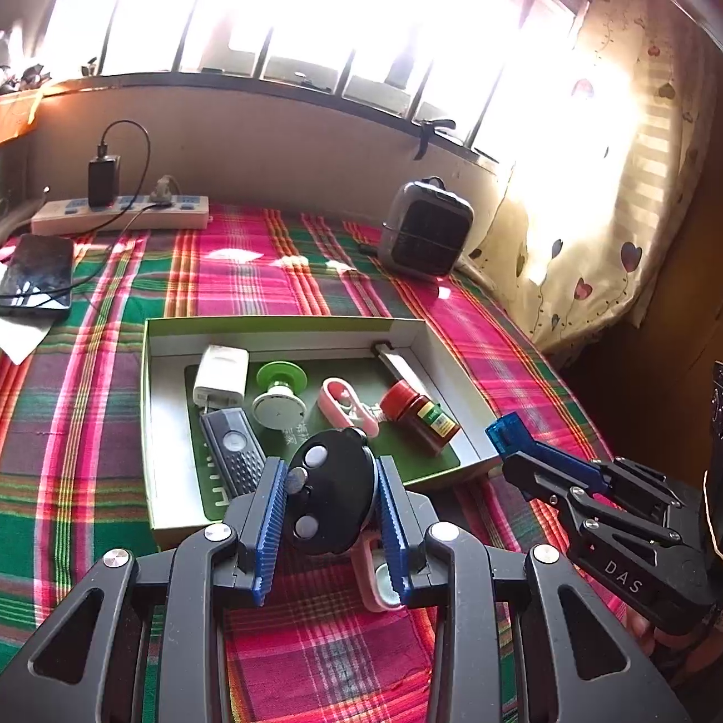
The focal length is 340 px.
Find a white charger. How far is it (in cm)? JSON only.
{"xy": [221, 380], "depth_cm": 21.2}
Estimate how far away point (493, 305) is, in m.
0.518
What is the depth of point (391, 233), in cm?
43.4
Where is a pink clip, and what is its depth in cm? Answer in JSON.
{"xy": [335, 390], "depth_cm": 24.5}
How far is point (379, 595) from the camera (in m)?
0.146
